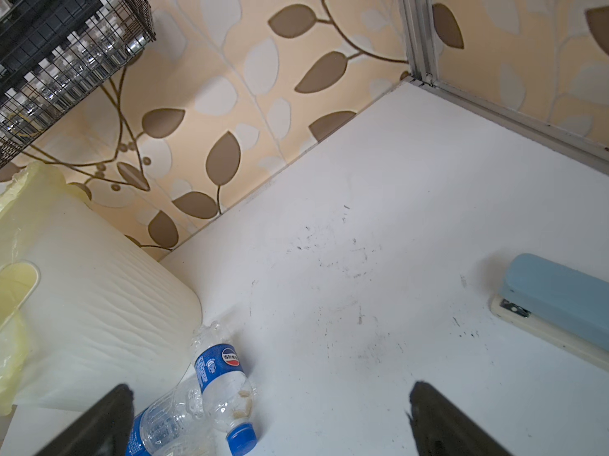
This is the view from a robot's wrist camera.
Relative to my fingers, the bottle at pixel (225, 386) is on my left.
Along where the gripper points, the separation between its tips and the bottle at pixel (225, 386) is 0.16 m.
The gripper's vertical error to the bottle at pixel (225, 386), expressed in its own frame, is 0.20 m down.
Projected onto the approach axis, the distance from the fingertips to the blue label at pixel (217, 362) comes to 0.19 m.
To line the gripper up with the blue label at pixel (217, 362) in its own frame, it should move 0.07 m to the left and 0.20 m down.
